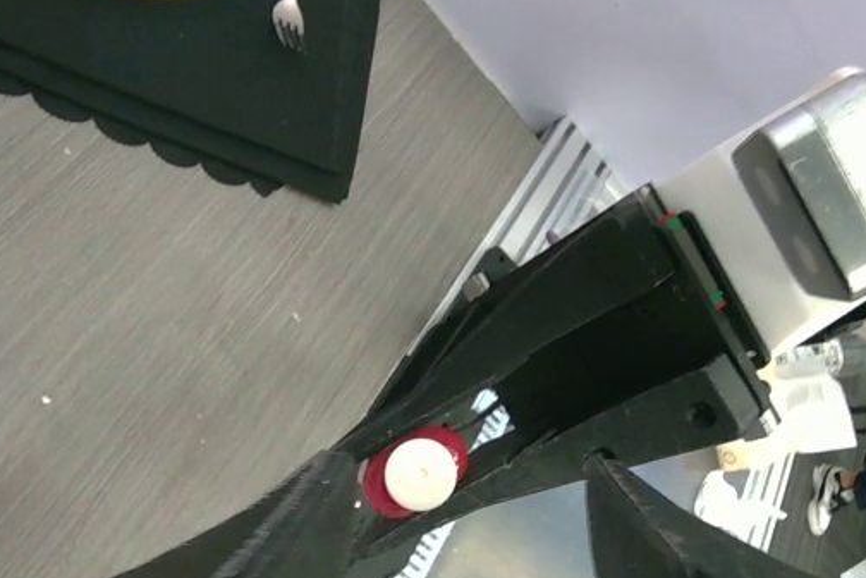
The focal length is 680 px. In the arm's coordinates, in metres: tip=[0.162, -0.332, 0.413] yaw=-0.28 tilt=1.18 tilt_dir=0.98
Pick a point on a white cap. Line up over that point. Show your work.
White cap: pixel (420, 473)
Where the gripper would land: (381, 465)
Gap right in the image ≈ 0.010 m
Gap up in the image ≈ -0.002 m
Image right, in the arm's axes = (cos(yaw), sin(yaw)) = (cos(-0.28), sin(-0.28)) = (0.961, -0.276)
Image up, in the arm's axes = (-sin(yaw), cos(yaw)) = (0.276, 0.961)
Move = gap right * image right + gap up * image up = 0.010 * (0.961, -0.276) + (-0.002) * (0.276, 0.961) = (0.009, -0.005) m
New position = tip + move = (0.162, -0.332) + (0.009, -0.005) = (0.171, -0.337) m
Length of the move = sqrt(0.009^2 + (-0.005)^2) = 0.010 m
Lined up before moving (within 0.02 m)? 0.010 < 0.02, so yes
